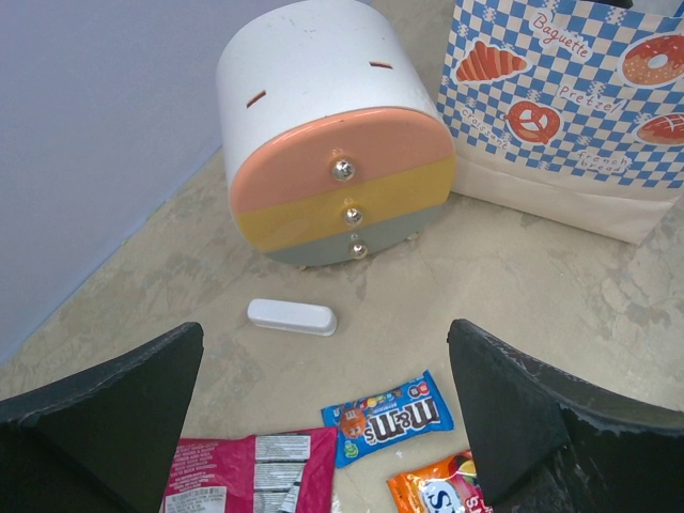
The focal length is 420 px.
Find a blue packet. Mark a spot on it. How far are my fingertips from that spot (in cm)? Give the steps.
Where the fingertips would meet: at (324, 330), depth: about 14.8 cm
Blue packet: at (378, 421), depth: about 44.4 cm
Forward = object depth - fingertip depth = 44.4 - 14.8 = 29.6 cm
Right of the fingertips: about 4.2 cm
Down from the fingertips: about 14.8 cm
Straight-line distance = sqrt(forward^2 + right^2 + down^2) = sqrt(29.6^2 + 4.2^2 + 14.8^2) = 33.4 cm
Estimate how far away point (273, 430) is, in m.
0.47
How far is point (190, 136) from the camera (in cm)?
63.0
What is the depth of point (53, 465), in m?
0.07
